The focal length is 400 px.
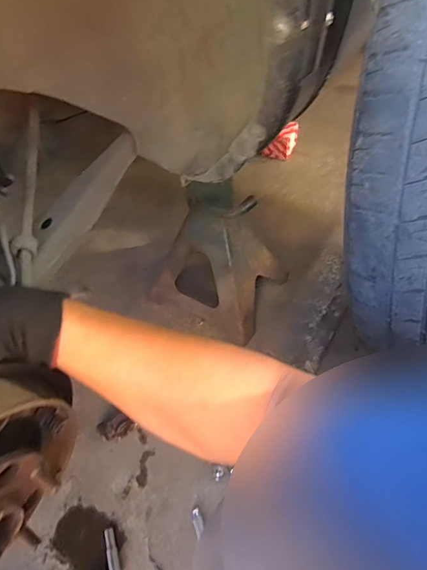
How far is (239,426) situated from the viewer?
0.307 meters

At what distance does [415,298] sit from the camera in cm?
35.9

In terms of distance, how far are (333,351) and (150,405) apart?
62.0 cm

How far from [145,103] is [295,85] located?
9.79 inches

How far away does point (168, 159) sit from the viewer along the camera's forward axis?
0.586m

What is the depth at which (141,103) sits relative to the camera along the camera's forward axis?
517 millimetres

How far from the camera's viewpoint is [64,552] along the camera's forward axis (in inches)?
24.96

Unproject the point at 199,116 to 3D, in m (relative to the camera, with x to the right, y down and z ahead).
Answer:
(-0.018, -0.220, 0.507)

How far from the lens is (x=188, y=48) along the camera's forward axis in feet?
1.408

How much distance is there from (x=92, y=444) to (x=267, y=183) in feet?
2.805

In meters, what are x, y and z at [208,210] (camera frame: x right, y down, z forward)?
(-0.010, -0.139, 0.732)

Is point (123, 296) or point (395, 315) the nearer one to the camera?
point (395, 315)

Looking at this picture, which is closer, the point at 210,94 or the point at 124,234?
the point at 210,94

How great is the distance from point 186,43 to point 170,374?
1.166ft

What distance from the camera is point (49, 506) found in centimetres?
68.1

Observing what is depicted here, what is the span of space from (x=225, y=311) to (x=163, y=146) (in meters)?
0.371

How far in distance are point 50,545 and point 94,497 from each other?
0.083m

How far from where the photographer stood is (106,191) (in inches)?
23.16

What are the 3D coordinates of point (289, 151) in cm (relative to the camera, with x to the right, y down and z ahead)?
(24.6, -43.2, 125.6)

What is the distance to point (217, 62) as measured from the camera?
1.406 ft

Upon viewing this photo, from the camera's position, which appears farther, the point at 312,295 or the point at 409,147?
the point at 312,295

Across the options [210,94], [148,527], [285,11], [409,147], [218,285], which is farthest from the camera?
[218,285]

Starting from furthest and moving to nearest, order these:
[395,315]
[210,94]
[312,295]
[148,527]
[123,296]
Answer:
[123,296] → [312,295] → [148,527] → [210,94] → [395,315]
